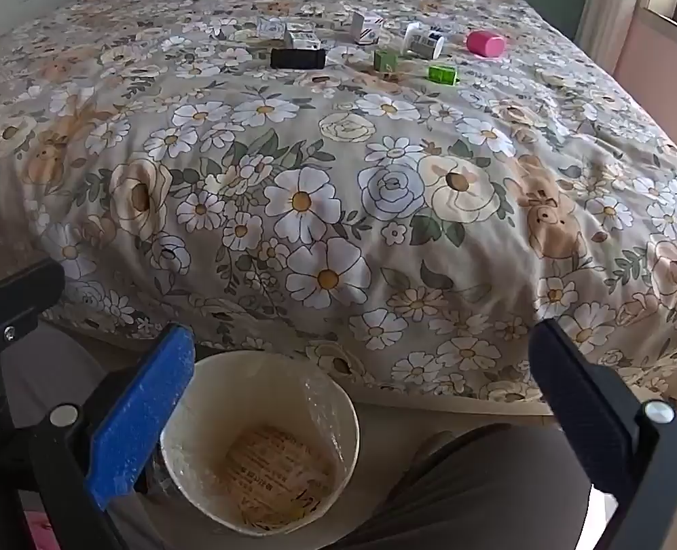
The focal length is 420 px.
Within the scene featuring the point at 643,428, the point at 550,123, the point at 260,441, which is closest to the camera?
the point at 643,428

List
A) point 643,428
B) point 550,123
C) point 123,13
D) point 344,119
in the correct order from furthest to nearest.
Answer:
point 123,13
point 550,123
point 344,119
point 643,428

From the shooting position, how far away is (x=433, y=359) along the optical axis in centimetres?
47.5

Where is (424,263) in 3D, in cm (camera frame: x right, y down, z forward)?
(7.8, -0.9, 37.5)

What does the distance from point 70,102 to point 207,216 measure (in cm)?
34.6

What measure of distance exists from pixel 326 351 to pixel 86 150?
0.381 meters

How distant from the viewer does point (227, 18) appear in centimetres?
76.8

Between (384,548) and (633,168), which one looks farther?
(633,168)

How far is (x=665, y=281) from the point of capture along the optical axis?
35.4cm

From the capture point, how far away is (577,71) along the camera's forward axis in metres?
0.710

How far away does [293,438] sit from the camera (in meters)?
0.727

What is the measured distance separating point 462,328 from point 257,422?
1.387 ft

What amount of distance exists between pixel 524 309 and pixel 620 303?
110 mm

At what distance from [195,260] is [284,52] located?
36.6 cm

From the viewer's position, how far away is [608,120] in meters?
0.551

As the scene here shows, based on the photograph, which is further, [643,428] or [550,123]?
[550,123]

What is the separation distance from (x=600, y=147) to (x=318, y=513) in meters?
0.616

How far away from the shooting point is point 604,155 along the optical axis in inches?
18.93

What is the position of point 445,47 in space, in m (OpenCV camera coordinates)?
(0.214, -0.450, 0.727)

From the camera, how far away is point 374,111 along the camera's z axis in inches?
18.72

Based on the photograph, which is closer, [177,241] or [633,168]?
[177,241]

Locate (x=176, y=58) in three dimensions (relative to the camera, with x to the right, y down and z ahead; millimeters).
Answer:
(-281, -354, 597)

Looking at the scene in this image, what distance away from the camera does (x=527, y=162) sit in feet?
1.455
